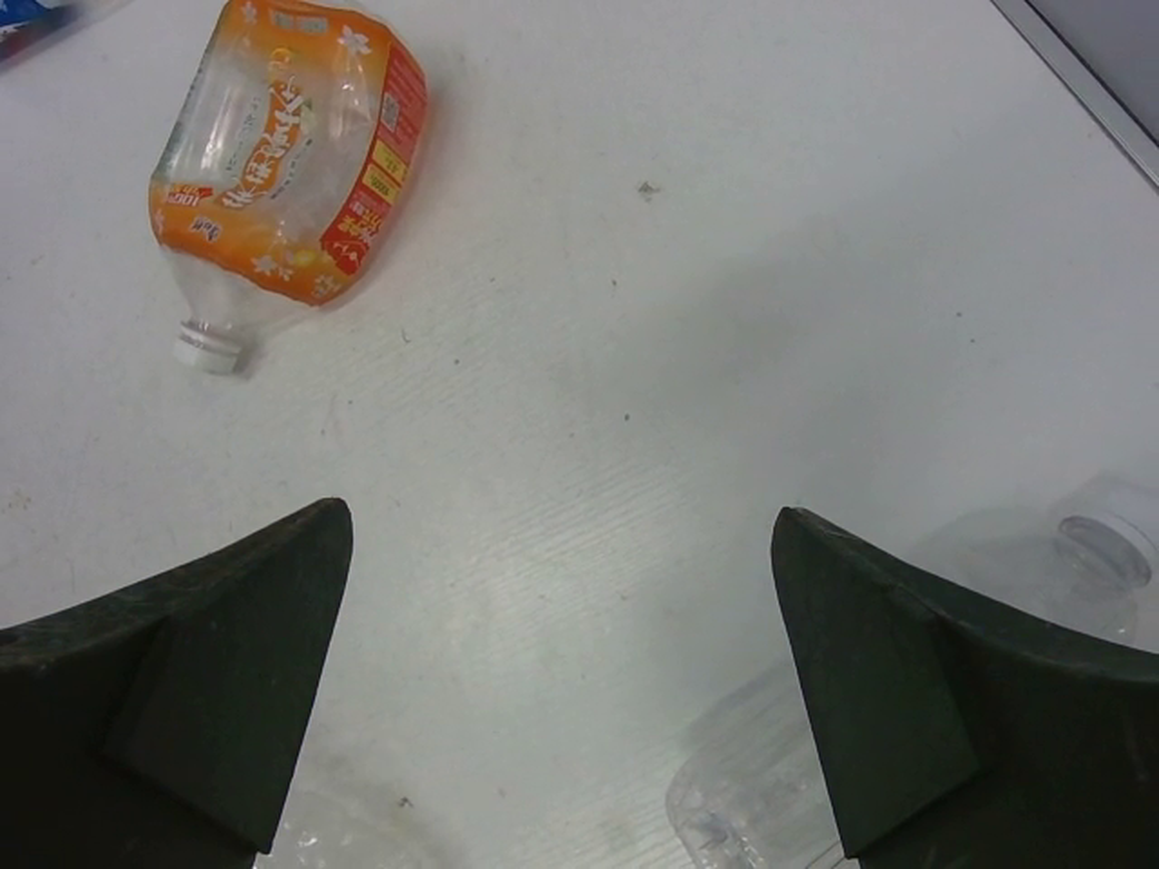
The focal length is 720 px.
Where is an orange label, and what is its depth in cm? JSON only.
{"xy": [236, 194], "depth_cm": 34.8}
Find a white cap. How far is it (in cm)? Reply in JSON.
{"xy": [200, 348], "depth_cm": 36.0}
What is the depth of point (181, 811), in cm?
8.4
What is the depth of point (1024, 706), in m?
0.069
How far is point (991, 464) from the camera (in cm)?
29.2
